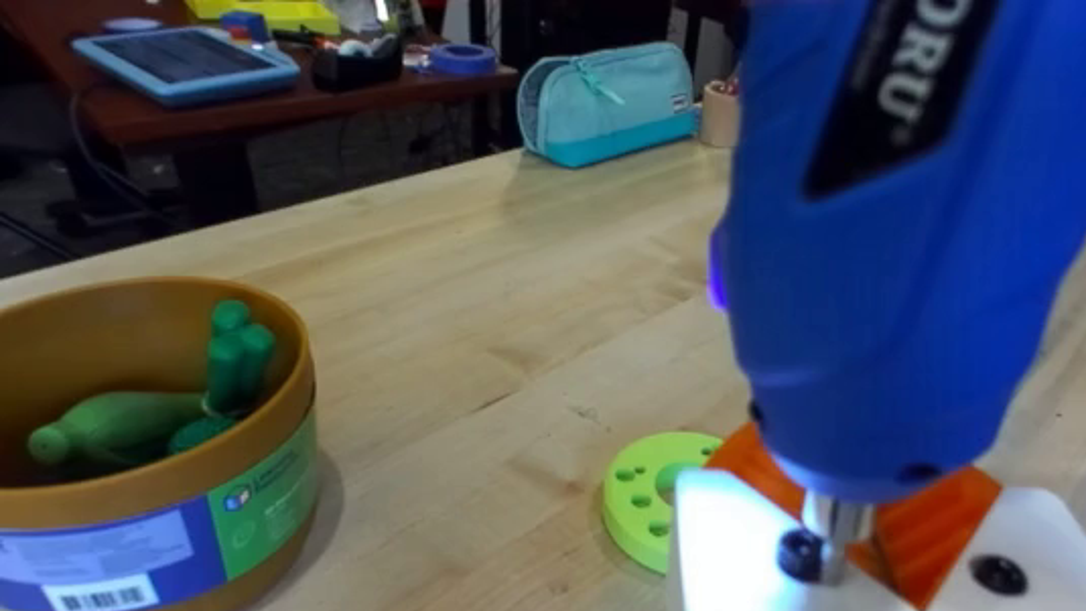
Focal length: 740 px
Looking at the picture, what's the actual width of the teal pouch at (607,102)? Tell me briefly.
About 102 mm across.
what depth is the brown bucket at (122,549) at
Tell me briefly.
The camera is 256 mm from the brown bucket at (122,549).
